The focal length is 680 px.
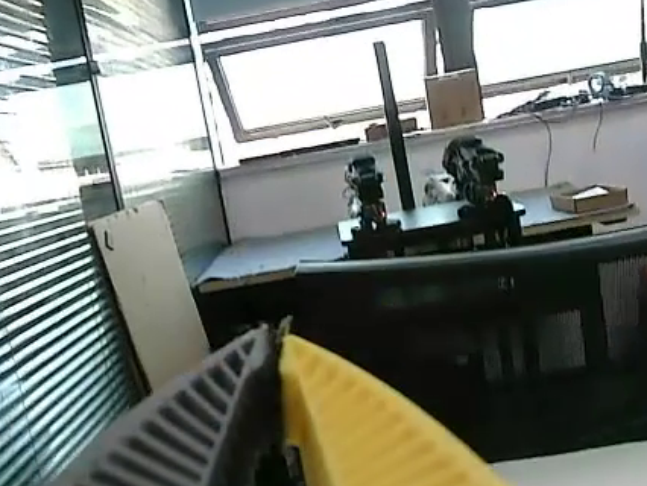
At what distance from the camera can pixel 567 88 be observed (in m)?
2.234

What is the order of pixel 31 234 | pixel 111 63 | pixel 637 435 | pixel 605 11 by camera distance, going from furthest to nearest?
pixel 605 11 > pixel 111 63 > pixel 31 234 > pixel 637 435

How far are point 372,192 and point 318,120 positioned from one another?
2.630 ft

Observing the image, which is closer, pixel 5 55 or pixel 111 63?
pixel 5 55

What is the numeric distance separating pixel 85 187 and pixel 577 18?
5.577 ft

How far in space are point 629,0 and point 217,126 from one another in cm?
141.0

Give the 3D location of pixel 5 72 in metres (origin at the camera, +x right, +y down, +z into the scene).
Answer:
(-0.492, -0.264, 1.053)

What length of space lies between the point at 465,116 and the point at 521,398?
154.8 centimetres

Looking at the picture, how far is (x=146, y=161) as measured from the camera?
1.588 metres

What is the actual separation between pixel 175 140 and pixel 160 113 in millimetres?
109

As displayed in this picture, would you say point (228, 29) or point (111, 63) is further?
point (228, 29)

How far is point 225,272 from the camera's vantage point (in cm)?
182.8

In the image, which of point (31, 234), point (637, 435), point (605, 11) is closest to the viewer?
point (637, 435)

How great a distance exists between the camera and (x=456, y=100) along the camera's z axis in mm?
2190

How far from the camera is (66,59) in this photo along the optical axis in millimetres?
1272

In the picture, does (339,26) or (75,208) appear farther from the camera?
(339,26)

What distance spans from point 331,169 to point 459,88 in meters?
0.491

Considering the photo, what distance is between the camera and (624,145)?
2.197 metres

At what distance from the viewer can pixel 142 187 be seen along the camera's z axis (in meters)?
1.530

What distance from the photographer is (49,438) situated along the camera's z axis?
39.36 inches

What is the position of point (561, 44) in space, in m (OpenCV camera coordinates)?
(0.780, -0.651, 2.221)

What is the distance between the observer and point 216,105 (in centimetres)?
228.9

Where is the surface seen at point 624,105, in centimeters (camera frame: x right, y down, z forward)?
(96.7, -44.1, 218.1)
